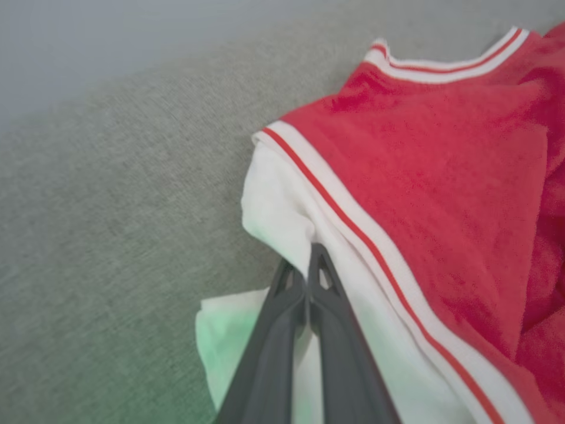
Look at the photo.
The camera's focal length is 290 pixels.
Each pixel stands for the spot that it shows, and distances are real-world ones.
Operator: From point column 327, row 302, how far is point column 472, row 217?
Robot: About 3.9 in.
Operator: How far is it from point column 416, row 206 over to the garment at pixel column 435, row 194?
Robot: About 0.5 in.
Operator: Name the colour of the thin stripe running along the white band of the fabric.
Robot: Red
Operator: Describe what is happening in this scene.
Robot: A dark gripper is at the edge of a piece of red and white clothing, with its jaws at a fold of the white fabric. The clothing lies on a plain grey surface, and part of it runs out of view on the right.
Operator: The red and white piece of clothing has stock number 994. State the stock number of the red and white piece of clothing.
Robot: The stock number of the red and white piece of clothing is 994.
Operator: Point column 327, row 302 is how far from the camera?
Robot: About 2.9 in.
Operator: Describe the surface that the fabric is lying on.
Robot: It is lying on a plain grey surface with a slightly textured look.
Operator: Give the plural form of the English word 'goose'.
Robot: Geese
